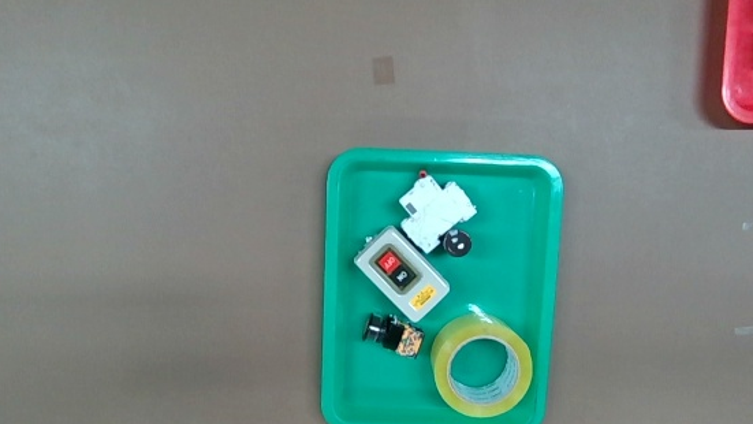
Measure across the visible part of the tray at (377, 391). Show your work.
Real size ~ 26.3 cm
Edge pixels: (325, 290), (554, 298)
Size in the image = sqrt((554 - 325)**2 + (298 - 290)**2) = 229 px
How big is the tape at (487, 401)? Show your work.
Real size ~ 11.8 cm
Edge pixels: (438, 333), (520, 399)
Size in the image = sqrt((520 - 438)**2 + (399 - 333)**2) = 105 px
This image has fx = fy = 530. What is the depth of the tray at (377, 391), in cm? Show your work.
Distance from the camera = focal length * real size / size in the image = 530 * 26.3 / 229 = 60.9 cm
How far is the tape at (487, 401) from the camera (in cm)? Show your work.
Distance from the camera = focal length * real size / size in the image = 530 * 11.8 / 105 = 59.6 cm
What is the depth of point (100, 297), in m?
0.63
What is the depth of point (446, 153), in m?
0.59
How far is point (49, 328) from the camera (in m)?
0.63
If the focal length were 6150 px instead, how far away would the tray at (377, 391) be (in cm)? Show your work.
Distance from the camera = focal length * real size / size in the image = 6150 * 26.3 / 229 = 706.3 cm
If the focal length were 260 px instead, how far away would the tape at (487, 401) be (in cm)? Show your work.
Distance from the camera = focal length * real size / size in the image = 260 * 11.8 / 105 = 29.2 cm
